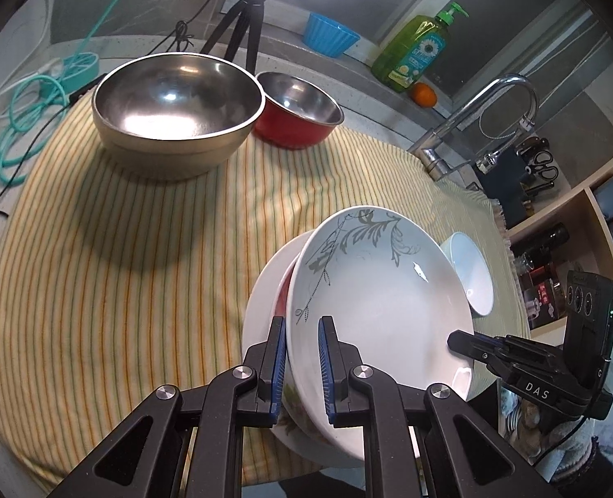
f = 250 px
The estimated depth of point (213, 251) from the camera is 18.6 cm.
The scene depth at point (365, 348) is 16.6 cm.
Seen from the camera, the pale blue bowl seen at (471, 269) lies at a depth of 29.6 cm.
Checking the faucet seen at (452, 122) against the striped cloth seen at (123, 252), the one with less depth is the striped cloth.
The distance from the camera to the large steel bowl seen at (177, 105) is 19.0 cm.
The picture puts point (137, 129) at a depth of 16.8 cm.
